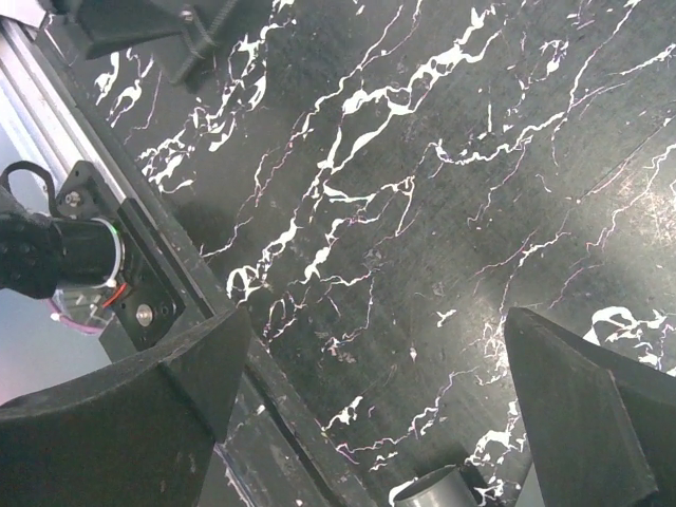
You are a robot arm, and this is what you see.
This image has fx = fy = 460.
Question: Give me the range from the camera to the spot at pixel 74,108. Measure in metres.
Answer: I'd estimate 0.497m.

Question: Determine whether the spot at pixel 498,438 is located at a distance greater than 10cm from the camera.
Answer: yep

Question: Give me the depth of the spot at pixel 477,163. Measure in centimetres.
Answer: I'd say 27.8cm.

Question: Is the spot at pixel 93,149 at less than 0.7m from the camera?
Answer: yep

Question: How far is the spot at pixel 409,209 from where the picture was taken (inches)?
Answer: The spot at pixel 409,209 sits about 11.9in away.

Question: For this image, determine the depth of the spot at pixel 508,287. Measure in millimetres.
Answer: Estimated at 270mm.

